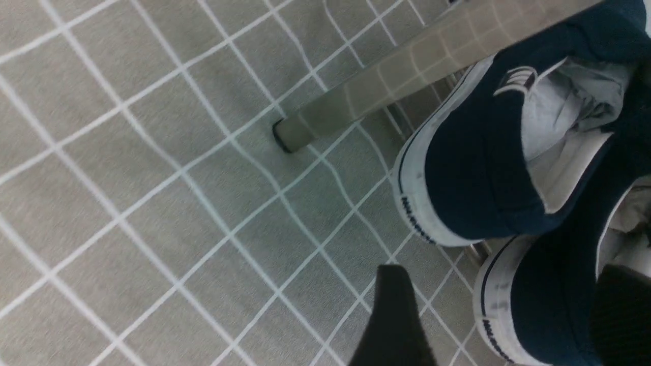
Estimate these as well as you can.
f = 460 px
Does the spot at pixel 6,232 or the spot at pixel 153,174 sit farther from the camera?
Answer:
the spot at pixel 153,174
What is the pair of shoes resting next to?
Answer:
A slanting pole or bar.
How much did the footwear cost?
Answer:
Can't tell from the photo.
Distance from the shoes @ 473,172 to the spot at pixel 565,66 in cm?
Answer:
about 10.3 centimeters
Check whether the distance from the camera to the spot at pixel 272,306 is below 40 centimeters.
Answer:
yes
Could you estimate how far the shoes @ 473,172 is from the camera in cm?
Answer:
about 21.3 centimeters
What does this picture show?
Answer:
A pair of dark blue shoes with white soles sits on a grey tiled floor beside a slanting pole or bar, with dark gripper fingers at the edge.
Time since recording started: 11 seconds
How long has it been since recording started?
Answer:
It has been 11 seconds since recording started.
